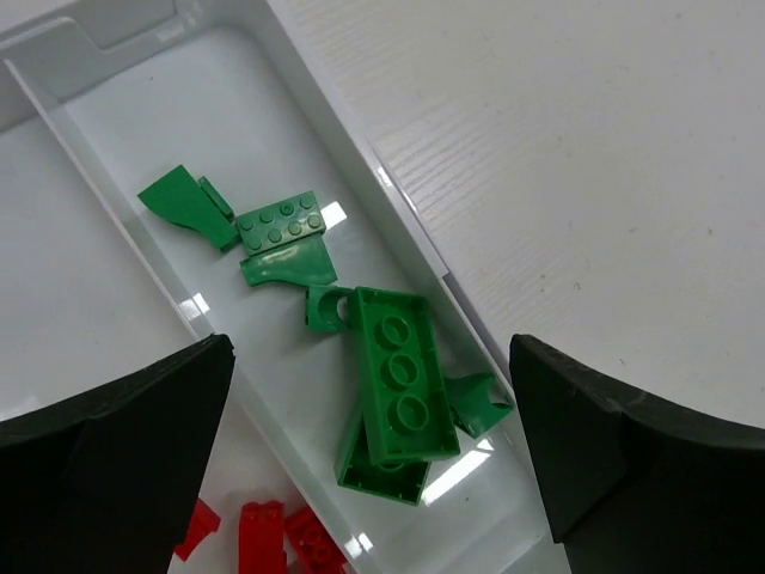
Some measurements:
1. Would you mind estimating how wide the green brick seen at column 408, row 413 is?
2.9 cm
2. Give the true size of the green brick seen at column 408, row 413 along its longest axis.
6.1 cm
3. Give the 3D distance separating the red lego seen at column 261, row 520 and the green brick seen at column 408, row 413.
6.8 cm
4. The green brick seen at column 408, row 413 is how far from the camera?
16.2 cm
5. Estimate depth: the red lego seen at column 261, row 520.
16.9 cm
